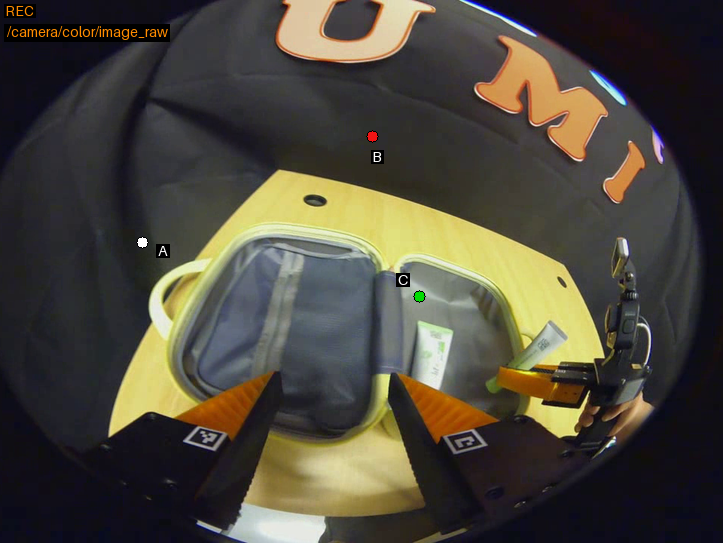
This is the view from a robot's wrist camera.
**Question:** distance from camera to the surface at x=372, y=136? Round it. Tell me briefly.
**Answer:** Roughly 0.46 m.

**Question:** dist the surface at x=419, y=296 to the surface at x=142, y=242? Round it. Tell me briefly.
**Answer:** Close to 0.86 m.

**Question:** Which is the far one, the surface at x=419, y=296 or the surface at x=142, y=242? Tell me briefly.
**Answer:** The surface at x=142, y=242 is farther.

